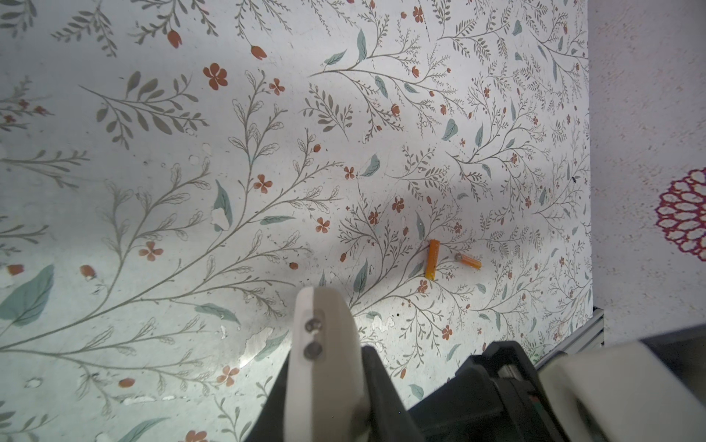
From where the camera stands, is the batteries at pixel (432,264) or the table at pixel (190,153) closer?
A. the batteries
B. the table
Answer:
B.
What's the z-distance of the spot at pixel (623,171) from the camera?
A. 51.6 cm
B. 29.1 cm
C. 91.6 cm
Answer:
A.
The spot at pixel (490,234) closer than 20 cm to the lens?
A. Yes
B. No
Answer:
B.
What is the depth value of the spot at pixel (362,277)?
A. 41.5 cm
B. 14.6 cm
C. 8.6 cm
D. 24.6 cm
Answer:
D.
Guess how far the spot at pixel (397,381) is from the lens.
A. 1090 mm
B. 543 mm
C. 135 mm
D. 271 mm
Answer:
D.
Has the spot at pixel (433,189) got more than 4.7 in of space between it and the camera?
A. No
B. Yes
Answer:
B.
